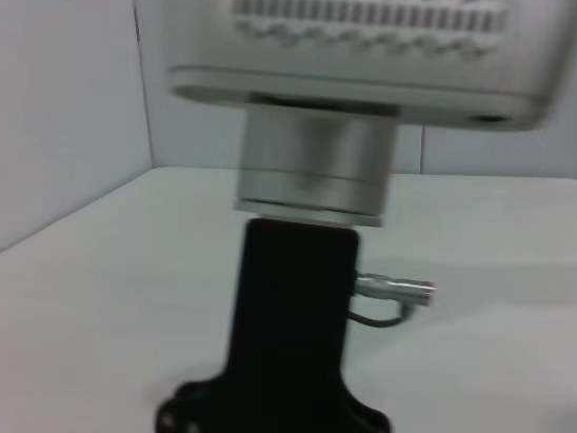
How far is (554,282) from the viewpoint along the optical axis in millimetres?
552

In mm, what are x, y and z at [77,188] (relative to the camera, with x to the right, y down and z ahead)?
(-252, -34, 763)

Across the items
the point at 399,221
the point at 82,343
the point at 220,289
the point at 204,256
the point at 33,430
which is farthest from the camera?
the point at 399,221

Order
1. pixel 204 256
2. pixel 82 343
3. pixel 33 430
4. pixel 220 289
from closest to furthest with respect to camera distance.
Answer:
1. pixel 33 430
2. pixel 82 343
3. pixel 220 289
4. pixel 204 256

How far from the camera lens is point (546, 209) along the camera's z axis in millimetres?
737

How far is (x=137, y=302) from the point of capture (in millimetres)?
528

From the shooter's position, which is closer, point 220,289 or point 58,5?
point 220,289

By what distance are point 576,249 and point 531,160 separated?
25.5 centimetres

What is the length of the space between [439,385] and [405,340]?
57 millimetres

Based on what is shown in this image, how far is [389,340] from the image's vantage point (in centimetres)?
46.4

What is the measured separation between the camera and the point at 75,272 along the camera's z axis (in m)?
0.591

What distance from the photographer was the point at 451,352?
0.448 m

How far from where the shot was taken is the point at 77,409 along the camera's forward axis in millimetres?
392

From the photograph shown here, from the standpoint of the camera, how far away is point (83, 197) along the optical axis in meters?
0.777

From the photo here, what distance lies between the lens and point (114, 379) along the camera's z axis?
42.2 centimetres

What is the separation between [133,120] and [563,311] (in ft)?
1.995

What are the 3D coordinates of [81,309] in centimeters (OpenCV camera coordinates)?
(-16.8, 7.6, 51.9)

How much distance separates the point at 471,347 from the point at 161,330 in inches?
8.92

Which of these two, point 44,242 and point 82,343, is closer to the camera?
point 82,343

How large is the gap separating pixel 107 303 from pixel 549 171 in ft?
1.973

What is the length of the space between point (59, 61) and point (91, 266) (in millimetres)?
257

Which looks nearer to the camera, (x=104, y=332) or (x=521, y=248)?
(x=104, y=332)

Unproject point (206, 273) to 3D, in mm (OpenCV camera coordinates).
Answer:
(-75, 52, 584)
